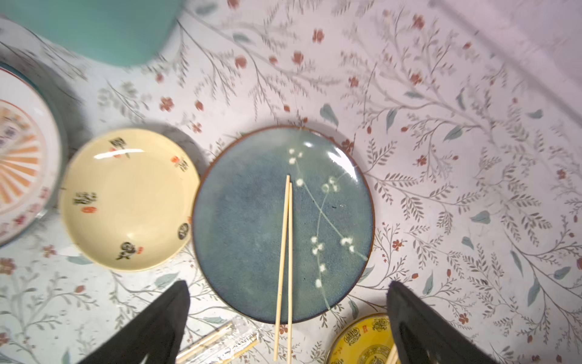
Distance of the patterned plate at 237,217 from the lens? -> The range from the camera to the patterned plate at 237,217 is 25.0 centimetres.
How far does the arm still need to advance before the fingertips are even with the cream plate at 132,181? -> The approach depth from the fingertips to the cream plate at 132,181 is about 15.5 centimetres.
I need to line up with the cream plate at 132,181. How far sideways? -> Centering the tool tip on the cream plate at 132,181 calls for a sideways translation of 19.2 centimetres to the left.
Exercise: find the lateral displacement from the fingertips to the patterned plate at 237,217. -> To line the gripper up with the patterned plate at 237,217, it needs to move 6.5 centimetres to the left.
